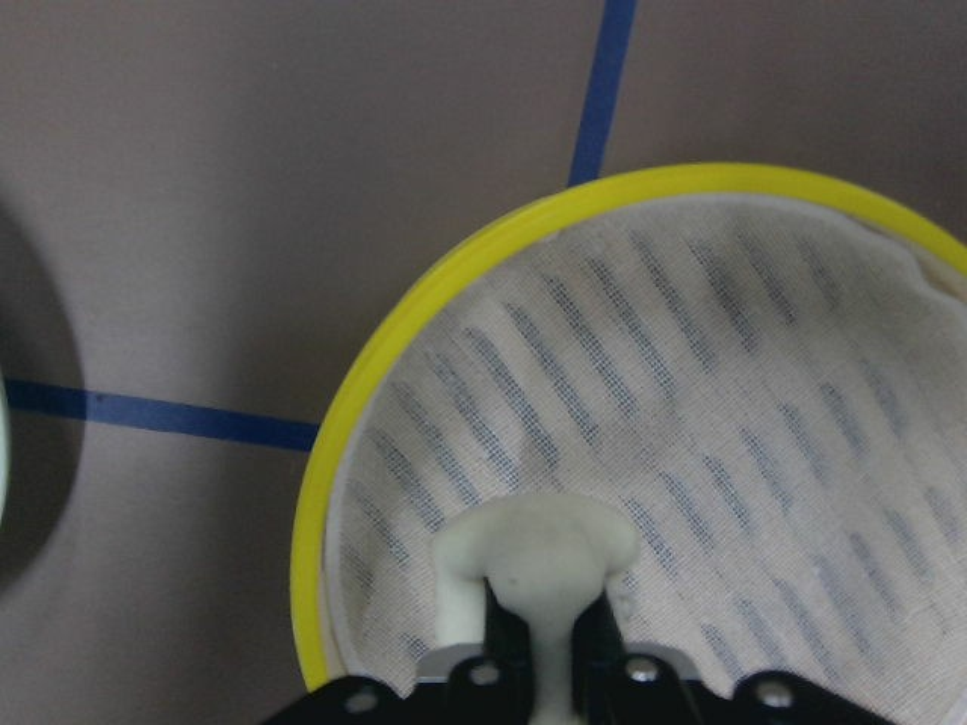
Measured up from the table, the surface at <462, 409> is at 4.5 cm.
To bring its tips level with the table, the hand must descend 7.7 cm.
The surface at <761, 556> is 4.4 cm above the table.
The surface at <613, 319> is 4.2 cm above the table.
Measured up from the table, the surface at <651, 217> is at 4.7 cm.
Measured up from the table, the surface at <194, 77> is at 0.0 cm.
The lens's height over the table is 22.5 cm.
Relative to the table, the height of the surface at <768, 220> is 5.0 cm.
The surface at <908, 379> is 4.6 cm above the table.
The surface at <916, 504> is 4.8 cm above the table.
